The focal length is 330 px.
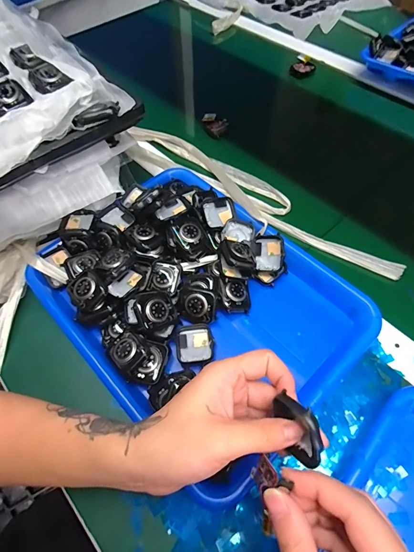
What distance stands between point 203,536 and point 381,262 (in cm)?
32.9

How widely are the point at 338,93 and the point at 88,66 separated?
48.1cm

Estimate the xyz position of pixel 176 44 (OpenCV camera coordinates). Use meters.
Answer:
(-0.082, -0.618, 0.880)

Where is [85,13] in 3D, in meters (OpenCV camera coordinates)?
(-0.468, -1.011, 1.267)

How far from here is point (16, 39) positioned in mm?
375

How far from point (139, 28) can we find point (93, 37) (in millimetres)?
117

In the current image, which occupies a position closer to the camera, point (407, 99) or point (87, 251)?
point (87, 251)

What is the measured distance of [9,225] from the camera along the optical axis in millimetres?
364

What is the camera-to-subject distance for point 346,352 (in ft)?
1.045

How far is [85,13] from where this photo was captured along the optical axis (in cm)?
126.7

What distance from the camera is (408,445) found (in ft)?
0.954

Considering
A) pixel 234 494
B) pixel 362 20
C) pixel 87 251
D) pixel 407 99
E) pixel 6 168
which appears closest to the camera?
pixel 234 494

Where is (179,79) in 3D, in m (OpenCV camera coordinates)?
(-0.081, -0.574, 0.962)

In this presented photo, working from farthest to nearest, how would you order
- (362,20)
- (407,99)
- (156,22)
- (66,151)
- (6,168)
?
(156,22), (362,20), (407,99), (66,151), (6,168)

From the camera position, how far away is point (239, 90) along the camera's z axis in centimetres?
100.5

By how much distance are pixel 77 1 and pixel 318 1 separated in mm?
934

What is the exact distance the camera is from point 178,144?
1.684 ft

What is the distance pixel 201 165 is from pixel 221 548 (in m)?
0.458

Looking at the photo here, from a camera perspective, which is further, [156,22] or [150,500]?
[156,22]

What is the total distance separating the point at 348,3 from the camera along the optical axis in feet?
2.466

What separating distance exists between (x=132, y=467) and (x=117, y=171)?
32.3 centimetres

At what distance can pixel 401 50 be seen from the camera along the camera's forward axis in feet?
1.861
